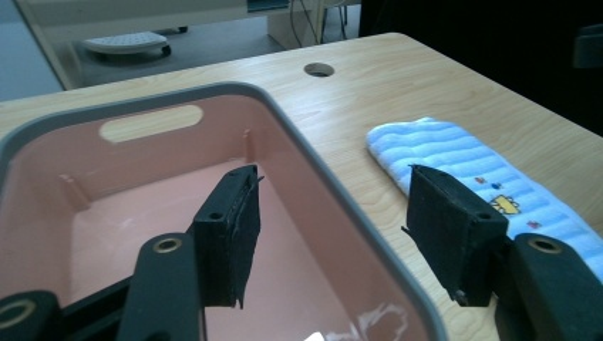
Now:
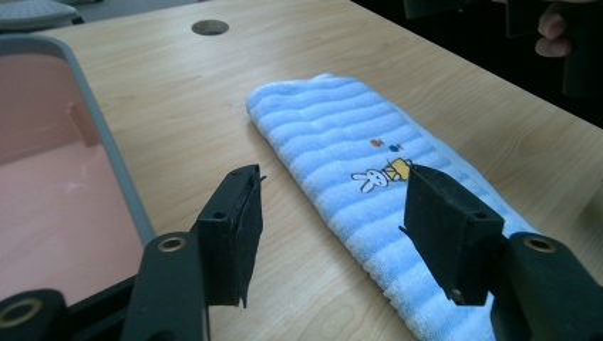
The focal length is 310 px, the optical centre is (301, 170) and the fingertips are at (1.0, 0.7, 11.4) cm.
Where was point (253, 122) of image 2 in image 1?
[372, 154]
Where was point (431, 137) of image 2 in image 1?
[527, 179]
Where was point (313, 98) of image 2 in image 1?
[422, 138]
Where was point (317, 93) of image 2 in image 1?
[425, 134]
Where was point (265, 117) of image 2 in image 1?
[386, 151]
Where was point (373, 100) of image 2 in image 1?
[472, 143]
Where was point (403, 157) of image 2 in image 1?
[504, 194]
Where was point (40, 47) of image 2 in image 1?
[242, 91]
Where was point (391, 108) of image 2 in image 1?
[489, 151]
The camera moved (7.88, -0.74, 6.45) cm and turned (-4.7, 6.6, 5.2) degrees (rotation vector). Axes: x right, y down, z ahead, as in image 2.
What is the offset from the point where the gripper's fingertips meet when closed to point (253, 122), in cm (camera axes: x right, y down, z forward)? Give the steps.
Match in image 1: (372, 154)
Lens distortion: small
Corrected for the turn = (372, 154) rotated by (4.7, -6.6, -5.2) degrees = (333, 124)
Shift in x = 333 - 253 = 80 px
Pixels from centre = 333 - 301 = 32 px
Depth = (focal length * move right - pixels from centre * move ahead) / shift = (310 * 7.88 - 32 * 6.45) / 80 = (2442.8 - 206.4) / 80 = 2236.4 / 80 = 28.0 cm
Right of the camera = (x - centre x) * depth / focal length = (253 - 301) * 28.0 / 310 = -4.3 cm
Down from the camera = (y - centre y) * depth / focal length = (122 - 170) * 28.0 / 310 = -4.3 cm
Offset = (right, down, depth) - fingertips = (-4.3, -4.3, 28.0) - (1.0, 0.7, 11.4) = (-5.3, -5.0, 16.6) cm
Between the fingers? no
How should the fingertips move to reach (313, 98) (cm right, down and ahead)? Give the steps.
Match in image 1: (422, 138)
Lens distortion: small
Corrected for the turn = (422, 138) rotated by (4.7, -6.6, -5.2) degrees = (379, 105)
Shift in x = 379 - 313 = 66 px
Pixels from centre = 379 - 301 = 78 px
Depth = (focal length * move right - pixels from centre * move ahead) / shift = (310 * 7.88 - 78 * 6.45) / 66 = (2442.8 - 503.1) / 66 = 1939.7 / 66 = 29.4 cm
Right of the camera = (x - centre x) * depth / focal length = (313 - 301) * 29.4 / 310 = 1.1 cm
Down from the camera = (y - centre y) * depth / focal length = (98 - 170) * 29.4 / 310 = -6.8 cm
Offset = (right, down, depth) - fingertips = (1.1, -6.8, 29.4) - (1.0, 0.7, 11.4) = (0.1, -7.5, 18.0) cm
Between the fingers? no
